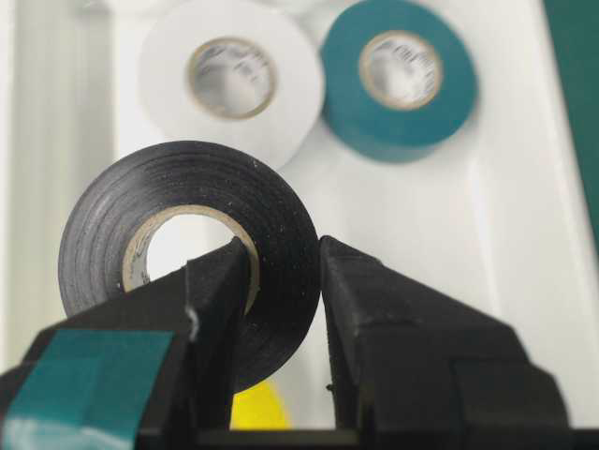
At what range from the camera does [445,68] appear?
0.893ft

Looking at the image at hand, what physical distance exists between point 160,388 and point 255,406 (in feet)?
0.460

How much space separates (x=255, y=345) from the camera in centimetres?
15.4

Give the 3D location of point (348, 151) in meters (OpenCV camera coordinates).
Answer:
(0.023, -0.037, 0.271)

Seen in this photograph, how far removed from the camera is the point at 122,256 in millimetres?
149

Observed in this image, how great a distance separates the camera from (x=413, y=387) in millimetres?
79

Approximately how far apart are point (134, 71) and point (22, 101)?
0.202 feet

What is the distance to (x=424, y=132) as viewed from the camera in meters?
0.261

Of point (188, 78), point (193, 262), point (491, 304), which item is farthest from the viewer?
point (491, 304)

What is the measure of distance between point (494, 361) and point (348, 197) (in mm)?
188

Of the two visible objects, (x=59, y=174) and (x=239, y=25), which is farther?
(x=239, y=25)

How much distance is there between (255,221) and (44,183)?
0.105m

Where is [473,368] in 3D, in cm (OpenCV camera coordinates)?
(2.3, 1.8, 8.0)

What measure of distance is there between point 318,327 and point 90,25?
162 mm

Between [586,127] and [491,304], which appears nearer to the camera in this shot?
[491,304]

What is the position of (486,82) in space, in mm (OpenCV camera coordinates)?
(88, -70, 281)

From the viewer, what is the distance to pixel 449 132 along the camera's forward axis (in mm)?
264

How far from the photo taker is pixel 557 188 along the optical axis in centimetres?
24.7

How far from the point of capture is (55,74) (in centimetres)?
23.7

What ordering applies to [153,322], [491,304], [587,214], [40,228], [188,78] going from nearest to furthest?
1. [153,322]
2. [40,228]
3. [188,78]
4. [491,304]
5. [587,214]

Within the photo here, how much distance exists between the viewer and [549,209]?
249mm

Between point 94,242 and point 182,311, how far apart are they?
0.198 feet
